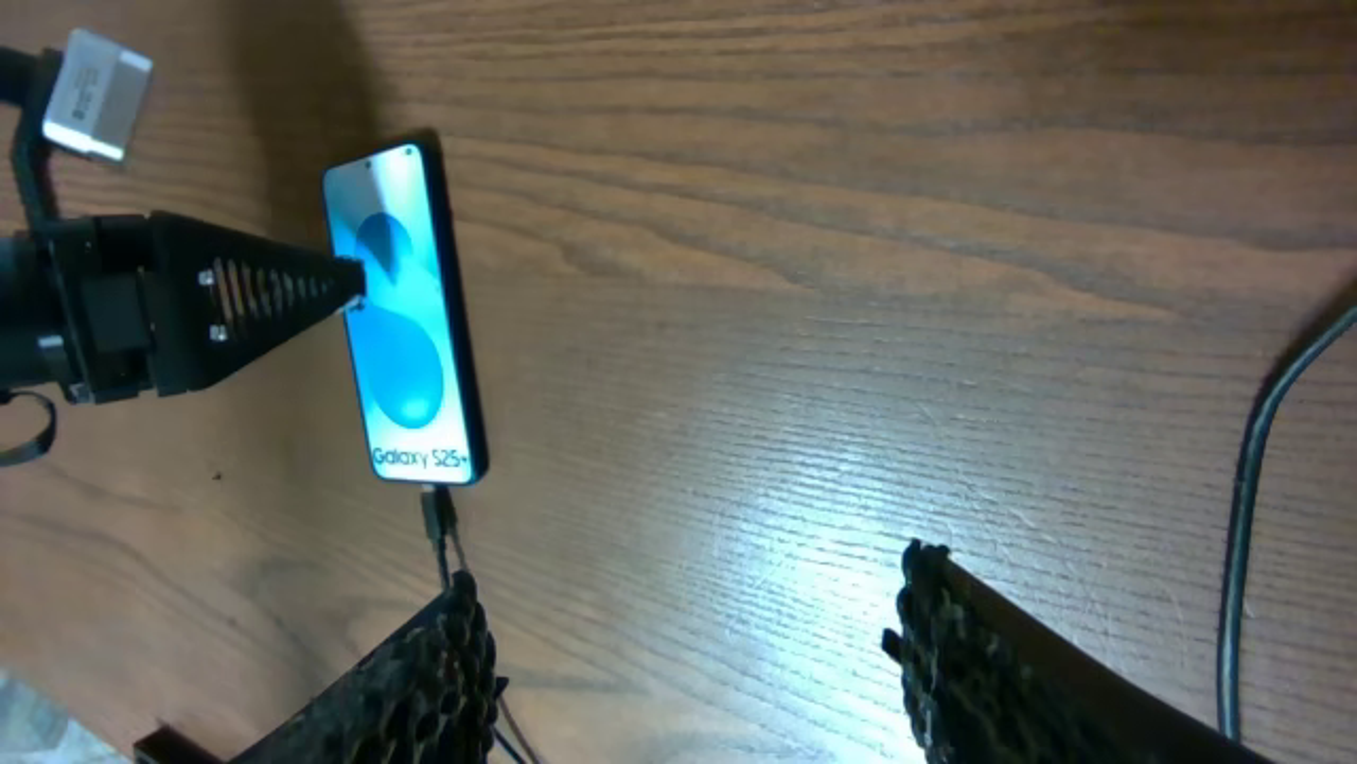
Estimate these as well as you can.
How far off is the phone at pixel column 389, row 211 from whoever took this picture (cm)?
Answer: It's roughly 31.2 centimetres from the lens.
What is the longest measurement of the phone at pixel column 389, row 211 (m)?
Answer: It measures roughly 0.154 metres.
